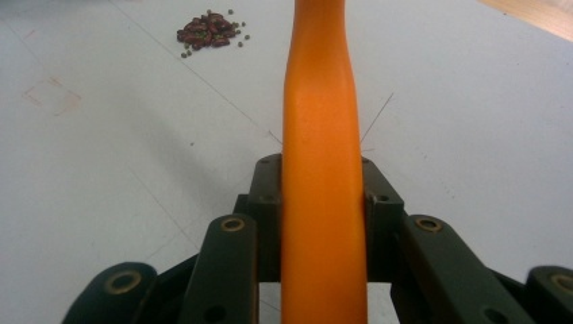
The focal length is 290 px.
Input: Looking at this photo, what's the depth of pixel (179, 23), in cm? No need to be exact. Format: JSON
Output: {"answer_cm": 29}
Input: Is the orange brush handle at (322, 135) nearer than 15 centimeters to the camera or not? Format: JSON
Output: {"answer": true}
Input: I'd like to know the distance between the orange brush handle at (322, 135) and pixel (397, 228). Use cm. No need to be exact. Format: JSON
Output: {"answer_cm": 3}
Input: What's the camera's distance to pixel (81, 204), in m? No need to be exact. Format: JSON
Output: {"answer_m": 0.19}
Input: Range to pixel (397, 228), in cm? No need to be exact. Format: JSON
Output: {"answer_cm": 8}
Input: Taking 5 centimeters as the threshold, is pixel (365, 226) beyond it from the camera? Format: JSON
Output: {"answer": true}
